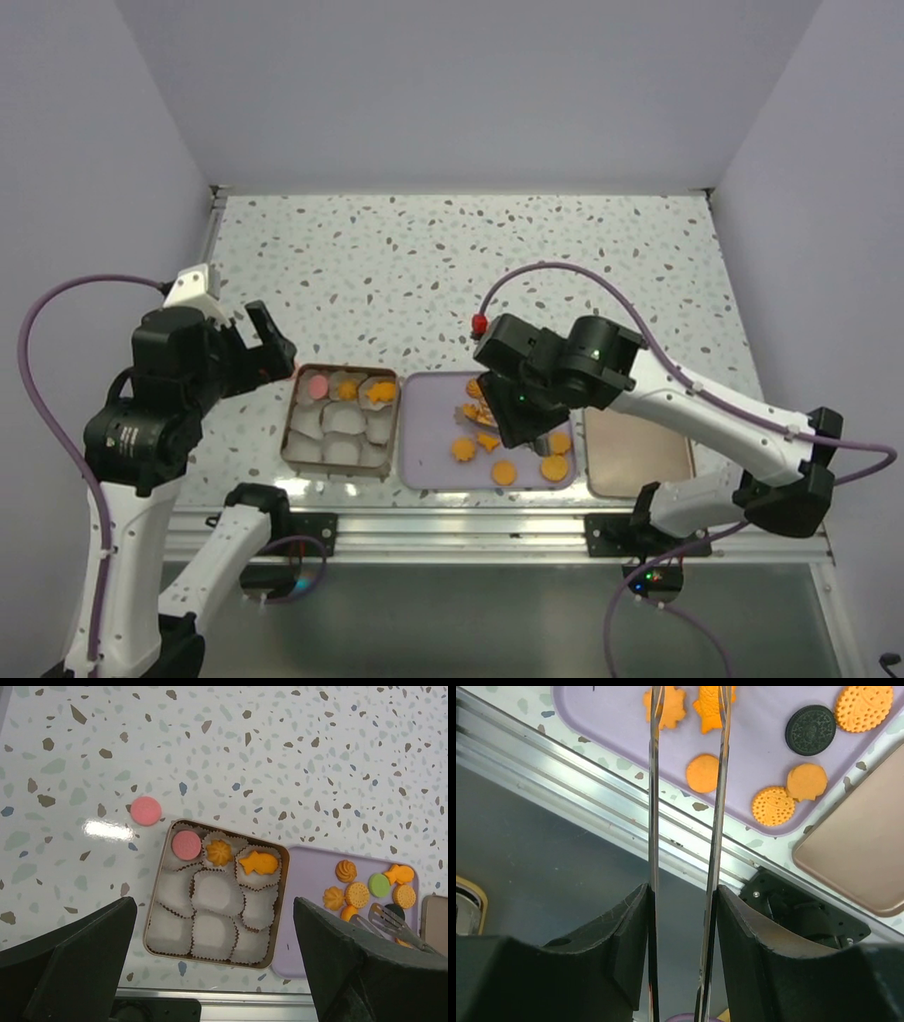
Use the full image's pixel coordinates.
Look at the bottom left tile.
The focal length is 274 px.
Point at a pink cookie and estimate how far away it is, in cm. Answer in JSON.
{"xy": [185, 844], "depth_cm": 40.2}
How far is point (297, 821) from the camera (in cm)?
48.4
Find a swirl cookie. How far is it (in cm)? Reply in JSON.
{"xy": [345, 871], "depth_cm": 48.6}
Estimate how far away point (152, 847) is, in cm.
40.9
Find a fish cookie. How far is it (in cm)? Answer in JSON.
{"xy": [257, 864], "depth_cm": 43.4}
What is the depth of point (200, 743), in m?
0.447
